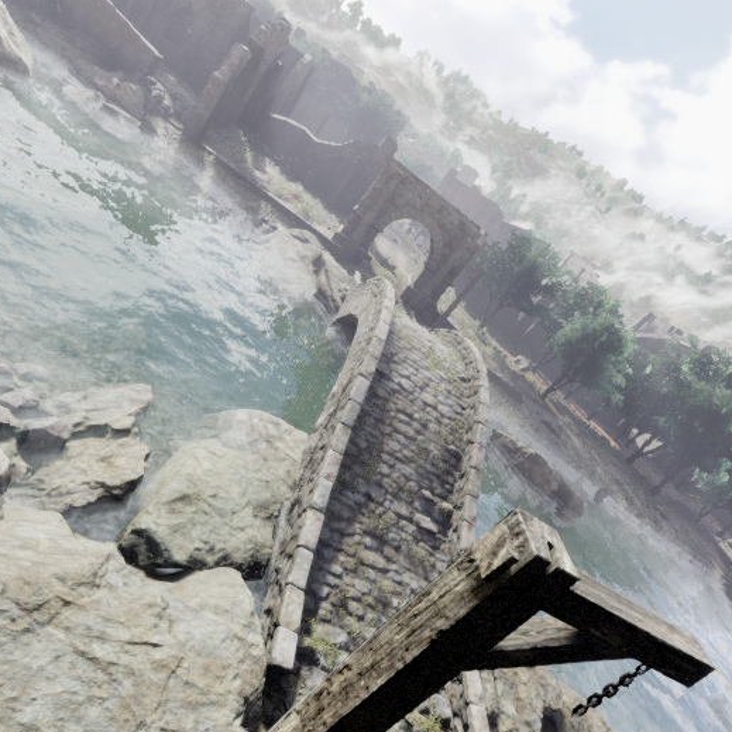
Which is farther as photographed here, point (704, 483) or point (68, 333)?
point (704, 483)

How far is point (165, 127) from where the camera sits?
2423 centimetres

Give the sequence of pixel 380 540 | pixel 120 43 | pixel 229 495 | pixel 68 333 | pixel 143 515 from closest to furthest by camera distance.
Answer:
pixel 143 515, pixel 229 495, pixel 380 540, pixel 68 333, pixel 120 43

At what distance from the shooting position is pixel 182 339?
14225mm

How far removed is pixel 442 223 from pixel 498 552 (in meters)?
26.9

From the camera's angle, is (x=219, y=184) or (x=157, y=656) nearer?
(x=157, y=656)

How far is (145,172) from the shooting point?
20.2 metres

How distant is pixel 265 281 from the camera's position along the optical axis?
20.4 metres

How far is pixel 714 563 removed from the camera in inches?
1515

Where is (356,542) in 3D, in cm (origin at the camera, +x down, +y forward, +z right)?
(361, 964, -20)

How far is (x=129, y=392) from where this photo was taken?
955 cm

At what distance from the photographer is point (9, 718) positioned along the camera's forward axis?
4.62m

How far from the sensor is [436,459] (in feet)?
39.2

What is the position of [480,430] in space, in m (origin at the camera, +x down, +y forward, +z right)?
(1.73, 12.47, 3.14)

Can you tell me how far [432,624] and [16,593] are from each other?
17.4ft

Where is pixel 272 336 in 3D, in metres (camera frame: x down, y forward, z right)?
(-1.28, 18.45, -3.79)

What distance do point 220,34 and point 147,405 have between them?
1327 inches

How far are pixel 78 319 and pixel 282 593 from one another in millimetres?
8807

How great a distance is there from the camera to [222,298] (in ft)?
59.4

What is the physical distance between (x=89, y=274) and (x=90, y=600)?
1106 centimetres

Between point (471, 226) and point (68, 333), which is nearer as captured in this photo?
point (68, 333)

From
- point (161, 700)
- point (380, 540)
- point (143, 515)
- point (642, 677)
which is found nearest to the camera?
point (161, 700)

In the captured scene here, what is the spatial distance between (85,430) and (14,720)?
4.63 meters
